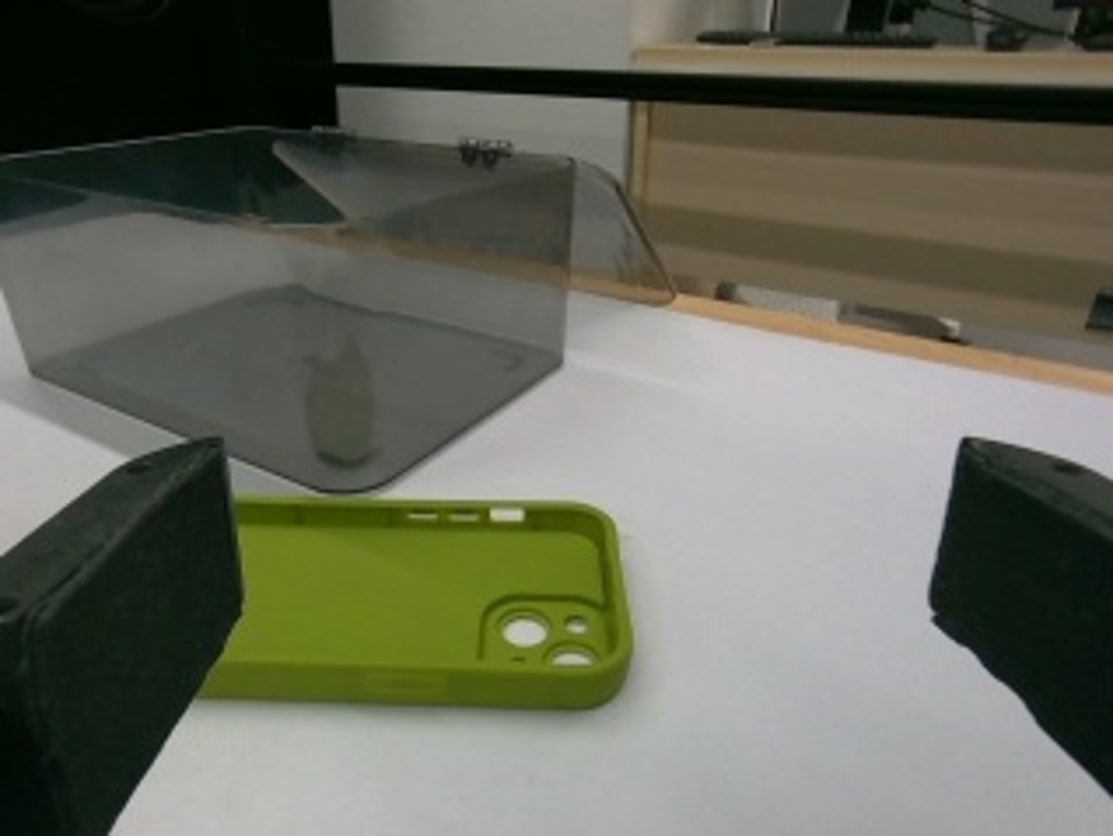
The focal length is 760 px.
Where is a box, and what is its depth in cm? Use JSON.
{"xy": [281, 334], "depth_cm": 25.0}
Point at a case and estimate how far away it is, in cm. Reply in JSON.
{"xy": [425, 603], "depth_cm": 22.1}
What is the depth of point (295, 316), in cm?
24.3
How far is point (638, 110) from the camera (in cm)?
143.9
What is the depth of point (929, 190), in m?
1.24
